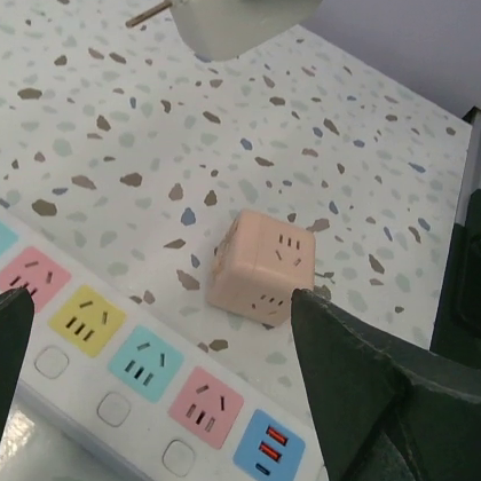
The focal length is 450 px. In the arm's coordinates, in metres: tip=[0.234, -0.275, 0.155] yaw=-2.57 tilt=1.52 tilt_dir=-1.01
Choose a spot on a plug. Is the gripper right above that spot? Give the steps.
Plug: at (241, 9)
Spot straight below the gripper: (114, 403)
Offset right in the image ≈ 0.013 m
Offset up in the image ≈ 0.079 m
Image right, in the arm's axes = (cos(yaw), sin(yaw)) = (cos(-2.57), sin(-2.57)) = (-0.841, -0.541)
Image up, in the arm's axes = (-sin(yaw), cos(yaw)) = (0.541, -0.841)
Move = offset right · image right + offset up · image up = 0.013 · (-0.841, -0.541) + 0.079 · (0.541, -0.841) = (0.032, -0.073) m
Target = tip + move = (0.234, -0.275) + (0.032, -0.073) = (0.266, -0.348) m
Length of the move = √(0.032² + (-0.073)²) = 0.080 m
Lined up (within 0.02 m)? 0.080 ≥ 0.02, so no
